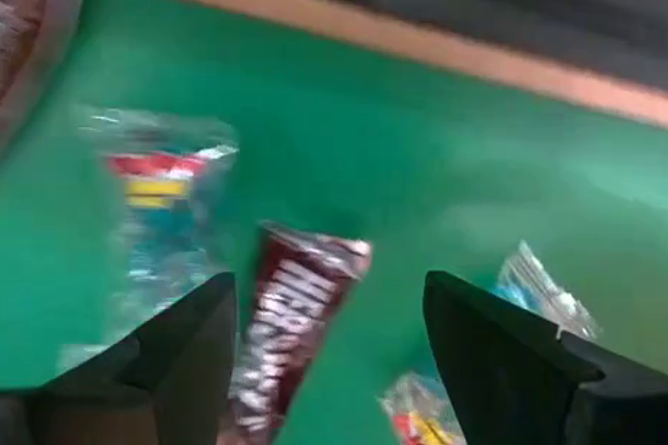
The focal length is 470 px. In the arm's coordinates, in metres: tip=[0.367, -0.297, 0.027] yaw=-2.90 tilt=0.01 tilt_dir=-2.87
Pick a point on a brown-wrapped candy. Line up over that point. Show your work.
Brown-wrapped candy: at (289, 330)
Going straight down, the gripper lands at: (336, 268)
Gap right in the image ≈ -0.012 m
Gap up in the image ≈ -0.018 m
Image right, in the arm's axes = (cos(yaw), sin(yaw)) = (cos(-2.90), sin(-2.90)) = (-0.971, -0.239)
Image up, in the arm's axes = (-sin(yaw), cos(yaw)) = (0.239, -0.971)
Move = gap right × image right + gap up × image up = -0.012 × (-0.971, -0.239) + (-0.018) × (0.239, -0.971) = (0.007, 0.020) m
Goal = tip + move = (0.367, -0.297) + (0.007, 0.020) = (0.374, -0.277) m
Distance to move = √(0.007² + 0.020²) = 0.021 m
Already lined up (within 0.02 m)? 0.021 ≥ 0.02, so no
